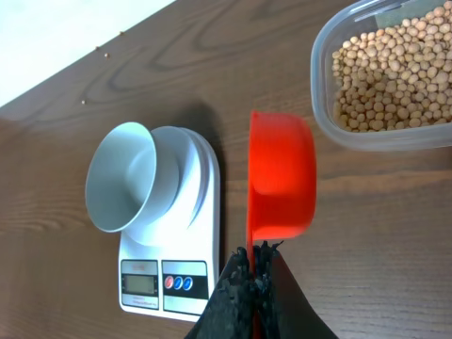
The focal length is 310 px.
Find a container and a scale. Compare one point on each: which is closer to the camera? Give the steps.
Container: pixel (407, 140), depth ≈ 19.2 cm
Scale: pixel (169, 271), depth ≈ 34.0 cm
Comparison: 19.2 < 34.0
Closer: container
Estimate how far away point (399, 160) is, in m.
0.26
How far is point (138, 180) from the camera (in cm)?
37.2
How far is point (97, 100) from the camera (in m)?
0.55
